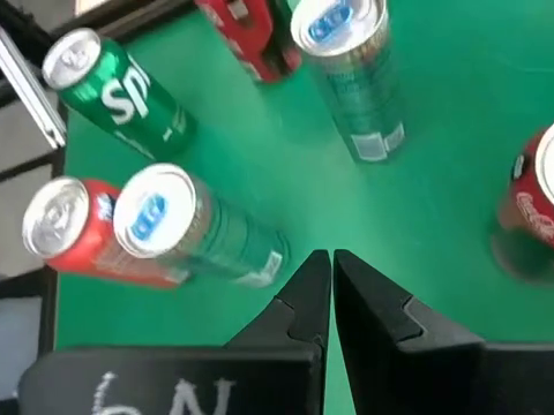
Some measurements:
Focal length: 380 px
<question>Going by the picture, should the green Sprite can near column 99, row 80 be shifted right or left to make it more off-centre?</question>
<answer>Left.</answer>
<question>Would you need to add to the green Sprite can near column 99, row 80's x-coordinate to reach the centre's x?</question>
<answer>Yes.</answer>
